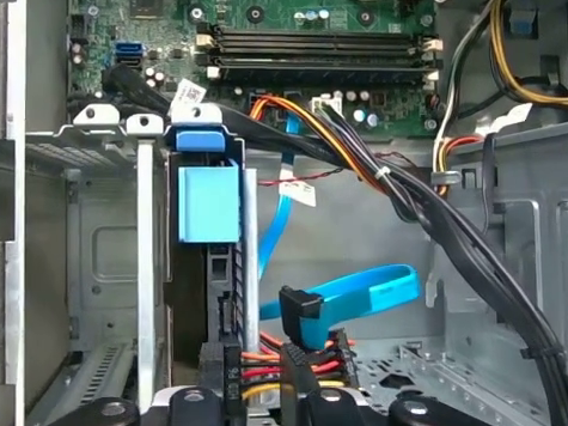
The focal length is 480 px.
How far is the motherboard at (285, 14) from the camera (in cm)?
31.7
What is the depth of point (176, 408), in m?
0.109
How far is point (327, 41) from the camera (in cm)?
30.8
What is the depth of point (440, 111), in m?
0.317
